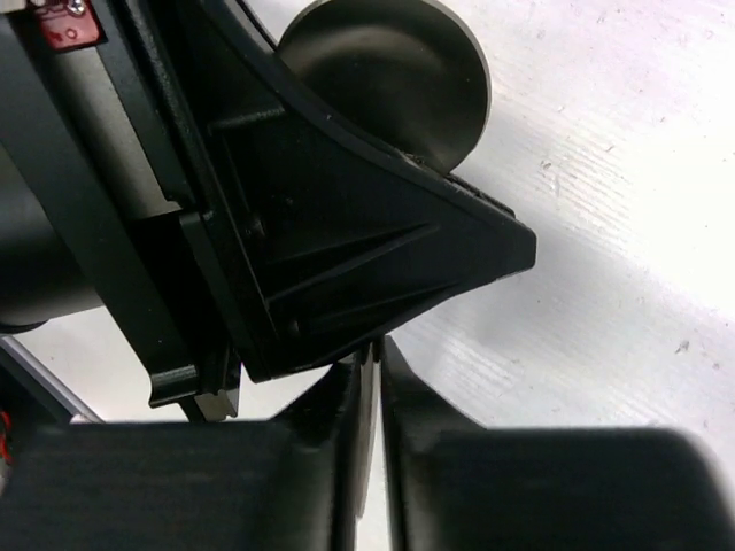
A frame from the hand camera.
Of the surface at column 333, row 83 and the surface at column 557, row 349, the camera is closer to the surface at column 333, row 83.
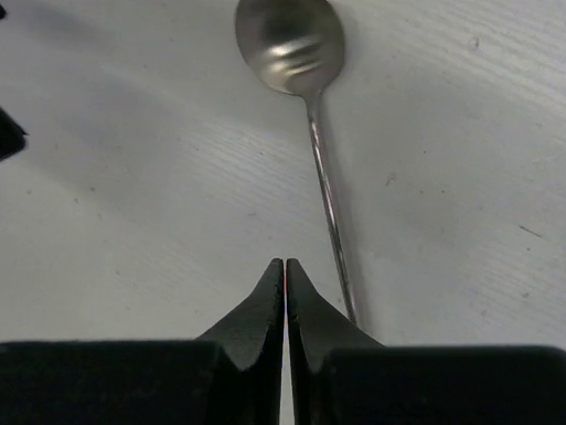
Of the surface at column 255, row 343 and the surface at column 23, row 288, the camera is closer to the surface at column 255, row 343.
